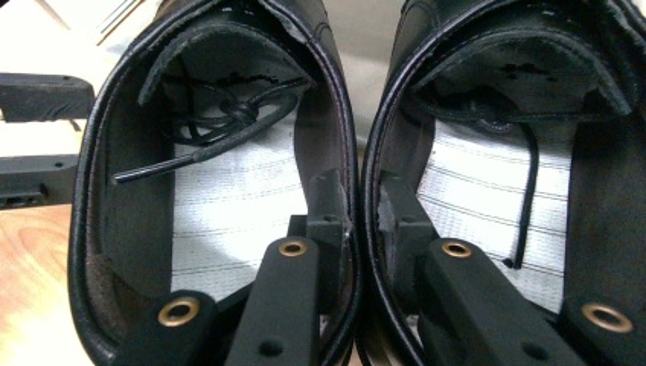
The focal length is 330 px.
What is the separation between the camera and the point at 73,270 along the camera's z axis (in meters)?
0.10

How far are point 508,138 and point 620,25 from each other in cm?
10.8

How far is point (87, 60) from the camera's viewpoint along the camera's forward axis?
1.101 ft

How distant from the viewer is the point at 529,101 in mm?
192

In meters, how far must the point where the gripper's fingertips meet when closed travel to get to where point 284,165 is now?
0.11

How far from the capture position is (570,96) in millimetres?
181

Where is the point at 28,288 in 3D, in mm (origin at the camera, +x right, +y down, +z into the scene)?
(-202, 73, 226)

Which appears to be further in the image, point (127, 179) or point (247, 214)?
point (247, 214)

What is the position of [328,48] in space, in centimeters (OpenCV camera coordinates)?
(0.2, -5.0, 12.3)

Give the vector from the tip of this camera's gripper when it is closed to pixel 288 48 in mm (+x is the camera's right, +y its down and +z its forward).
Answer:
(-24, -66, 33)

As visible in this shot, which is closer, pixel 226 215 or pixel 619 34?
pixel 619 34

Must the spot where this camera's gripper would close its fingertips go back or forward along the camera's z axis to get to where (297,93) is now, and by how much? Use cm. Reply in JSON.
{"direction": "forward", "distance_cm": 8.8}

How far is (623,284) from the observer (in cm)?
13.2

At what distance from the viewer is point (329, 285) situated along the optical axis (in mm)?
81

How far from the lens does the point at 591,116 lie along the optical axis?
17.2cm

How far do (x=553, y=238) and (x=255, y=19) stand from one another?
193 millimetres

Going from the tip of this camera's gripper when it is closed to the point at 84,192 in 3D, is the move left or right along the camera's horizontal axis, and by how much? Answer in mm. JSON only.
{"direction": "left", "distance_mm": 92}

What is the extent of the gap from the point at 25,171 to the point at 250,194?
11.0cm

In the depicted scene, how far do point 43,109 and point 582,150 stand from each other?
0.953 ft

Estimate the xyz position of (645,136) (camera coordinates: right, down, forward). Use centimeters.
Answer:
(12.7, -1.8, 13.0)

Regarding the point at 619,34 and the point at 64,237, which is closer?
the point at 619,34

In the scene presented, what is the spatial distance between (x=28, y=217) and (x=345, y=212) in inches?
11.21

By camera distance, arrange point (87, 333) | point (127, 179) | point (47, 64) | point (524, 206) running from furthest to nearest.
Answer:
point (47, 64)
point (524, 206)
point (127, 179)
point (87, 333)

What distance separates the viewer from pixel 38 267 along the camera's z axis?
0.762 feet

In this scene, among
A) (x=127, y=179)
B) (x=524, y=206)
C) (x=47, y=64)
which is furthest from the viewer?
(x=47, y=64)

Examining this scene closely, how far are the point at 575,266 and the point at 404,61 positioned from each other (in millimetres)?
149

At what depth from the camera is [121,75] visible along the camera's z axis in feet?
0.42
